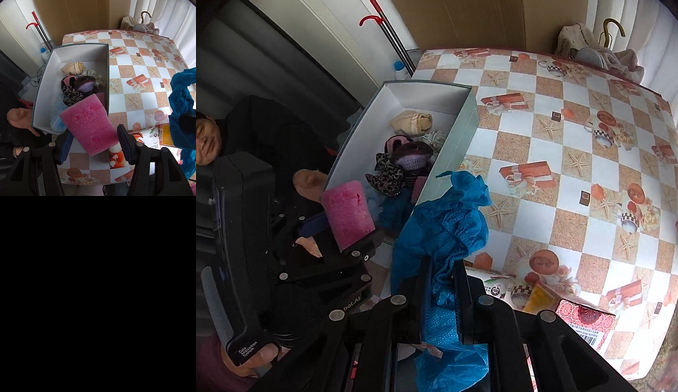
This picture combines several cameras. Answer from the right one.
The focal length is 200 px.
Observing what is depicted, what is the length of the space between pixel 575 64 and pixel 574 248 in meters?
0.461

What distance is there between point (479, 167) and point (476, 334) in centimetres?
32.3

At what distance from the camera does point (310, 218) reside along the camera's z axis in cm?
17.6

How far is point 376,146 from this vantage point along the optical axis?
434 mm

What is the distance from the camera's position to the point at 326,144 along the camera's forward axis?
1.134m

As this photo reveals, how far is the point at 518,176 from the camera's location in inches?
13.07

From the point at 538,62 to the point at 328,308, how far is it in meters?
0.590

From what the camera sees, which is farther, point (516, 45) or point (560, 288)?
point (516, 45)

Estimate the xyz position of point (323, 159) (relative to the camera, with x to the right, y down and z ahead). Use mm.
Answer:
(-435, -147, 674)

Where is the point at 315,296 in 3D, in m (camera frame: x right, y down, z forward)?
(-0.079, 0.062, 0.099)

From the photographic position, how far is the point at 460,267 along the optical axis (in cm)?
10.2

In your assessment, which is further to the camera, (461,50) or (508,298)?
(461,50)

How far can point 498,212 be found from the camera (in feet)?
1.072

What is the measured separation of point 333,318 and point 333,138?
1.348m

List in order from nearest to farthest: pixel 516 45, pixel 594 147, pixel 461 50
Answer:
pixel 594 147 < pixel 461 50 < pixel 516 45

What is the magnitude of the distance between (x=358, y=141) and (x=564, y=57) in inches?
22.14

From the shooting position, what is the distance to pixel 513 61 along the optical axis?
399 mm

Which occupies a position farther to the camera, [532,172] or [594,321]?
[532,172]

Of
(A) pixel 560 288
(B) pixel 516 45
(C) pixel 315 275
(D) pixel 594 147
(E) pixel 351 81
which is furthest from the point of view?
(E) pixel 351 81

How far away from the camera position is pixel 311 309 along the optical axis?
89mm

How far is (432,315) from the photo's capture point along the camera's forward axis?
0.100 metres

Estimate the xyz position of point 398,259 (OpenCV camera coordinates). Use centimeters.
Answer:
(-2.4, 3.9, 11.9)

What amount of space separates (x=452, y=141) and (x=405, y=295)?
0.856 ft
